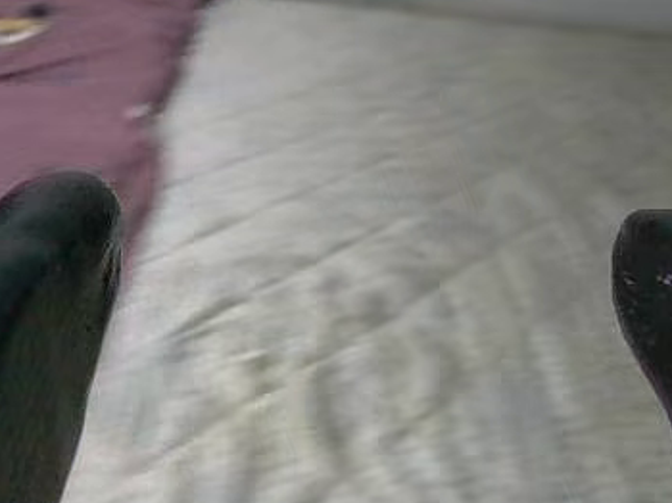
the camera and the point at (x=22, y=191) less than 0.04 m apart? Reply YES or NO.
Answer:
NO
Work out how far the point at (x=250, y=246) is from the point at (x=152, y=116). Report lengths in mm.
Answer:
252 mm
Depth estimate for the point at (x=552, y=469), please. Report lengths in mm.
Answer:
573 mm
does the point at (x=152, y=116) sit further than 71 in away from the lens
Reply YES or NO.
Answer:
NO
